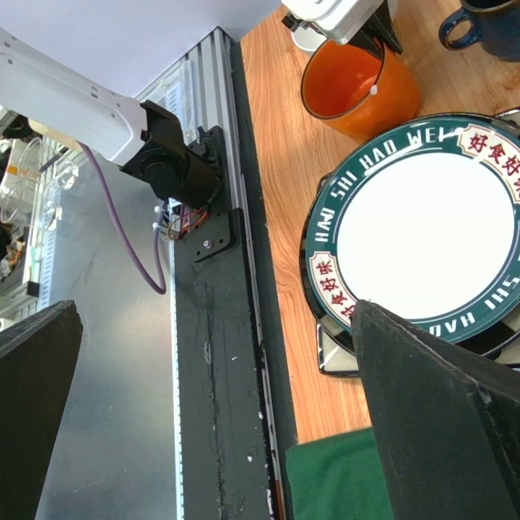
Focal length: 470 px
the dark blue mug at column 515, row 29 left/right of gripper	Right.
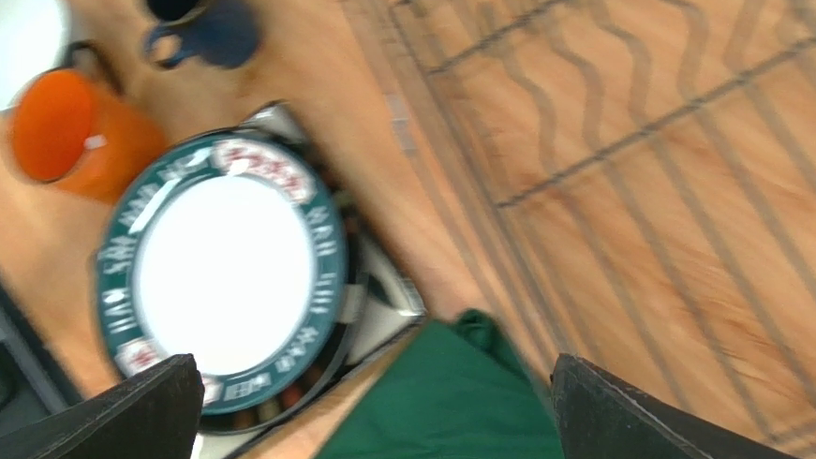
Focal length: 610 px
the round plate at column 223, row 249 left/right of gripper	Left.
